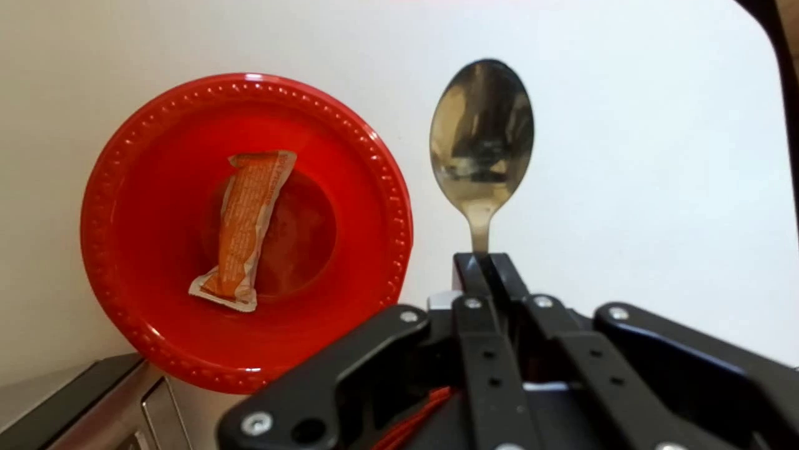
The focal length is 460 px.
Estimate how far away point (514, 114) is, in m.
0.165
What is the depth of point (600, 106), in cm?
27.6
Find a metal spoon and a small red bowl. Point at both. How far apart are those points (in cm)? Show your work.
Metal spoon: at (481, 131), depth: about 16.8 cm
Small red bowl: at (150, 206), depth: about 21.9 cm
Offset in the image plane: about 15.2 cm
Depth offset = 21.9 - 16.8 = 5.1 cm
Total distance = sqrt(offset in the image plane^2 + depth offset^2) = sqrt(15.2^2 + 5.1^2) = 16.0 cm
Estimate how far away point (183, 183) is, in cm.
23.0
